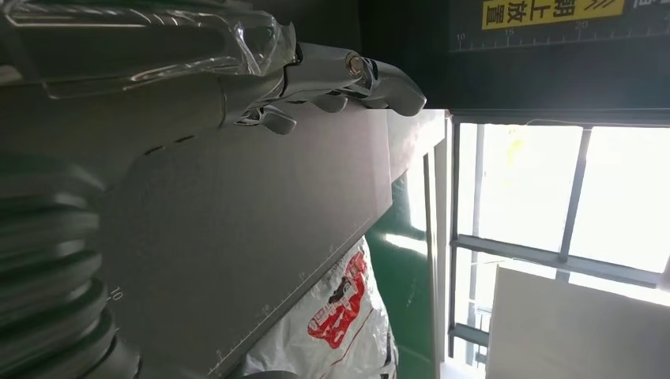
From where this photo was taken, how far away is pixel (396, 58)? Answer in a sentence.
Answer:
It's roughly 13.4 in from the lens.
